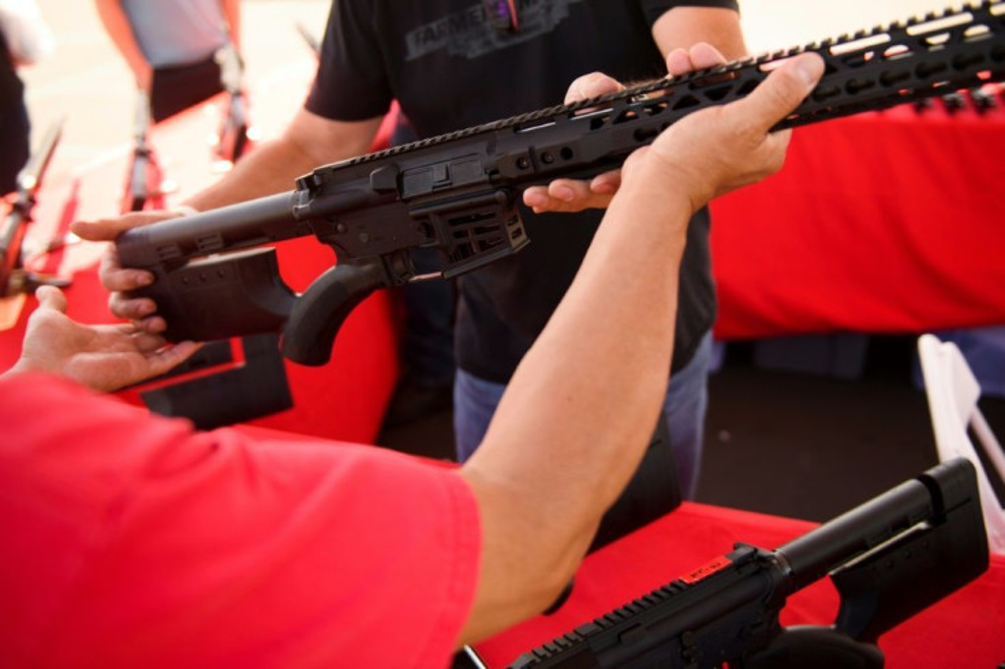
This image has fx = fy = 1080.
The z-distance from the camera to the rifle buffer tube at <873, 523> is 0.919 m.
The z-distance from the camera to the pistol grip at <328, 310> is 1.078 m.
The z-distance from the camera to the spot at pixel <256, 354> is 1.485 m.
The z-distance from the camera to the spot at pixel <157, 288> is 1.137 m.
